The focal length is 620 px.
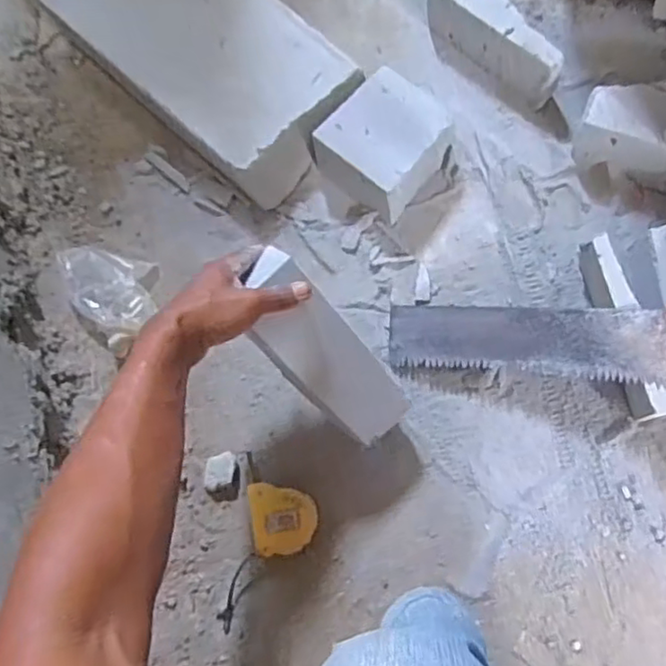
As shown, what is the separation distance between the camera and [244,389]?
736 mm

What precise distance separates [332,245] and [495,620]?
17.99 inches

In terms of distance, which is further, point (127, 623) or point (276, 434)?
point (276, 434)

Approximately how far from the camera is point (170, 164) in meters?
0.825

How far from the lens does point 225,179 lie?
80.1 cm

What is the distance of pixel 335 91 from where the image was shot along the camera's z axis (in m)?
0.745

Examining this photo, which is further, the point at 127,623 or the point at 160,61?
the point at 160,61

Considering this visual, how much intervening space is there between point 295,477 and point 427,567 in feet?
0.557

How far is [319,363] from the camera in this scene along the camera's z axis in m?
0.579

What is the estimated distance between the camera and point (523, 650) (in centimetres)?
60.4

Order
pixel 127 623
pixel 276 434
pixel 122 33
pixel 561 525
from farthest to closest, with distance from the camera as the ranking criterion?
pixel 122 33, pixel 276 434, pixel 561 525, pixel 127 623

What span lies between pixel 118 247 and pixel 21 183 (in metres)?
0.137

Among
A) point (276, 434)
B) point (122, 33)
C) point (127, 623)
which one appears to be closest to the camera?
point (127, 623)

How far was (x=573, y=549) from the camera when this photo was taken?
2.043ft

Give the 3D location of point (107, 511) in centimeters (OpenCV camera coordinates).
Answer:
(-12.4, 9.9, 36.5)

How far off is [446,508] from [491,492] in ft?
0.168

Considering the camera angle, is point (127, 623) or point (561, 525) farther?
point (561, 525)

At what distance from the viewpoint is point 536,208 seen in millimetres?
739

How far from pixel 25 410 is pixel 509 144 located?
60.6 cm

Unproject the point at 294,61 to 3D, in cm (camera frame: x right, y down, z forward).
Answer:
(-4.3, -32.4, 75.4)

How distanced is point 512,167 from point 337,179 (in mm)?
220

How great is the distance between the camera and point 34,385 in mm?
631

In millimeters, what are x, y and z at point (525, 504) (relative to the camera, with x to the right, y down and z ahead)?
(204, 181, 638)
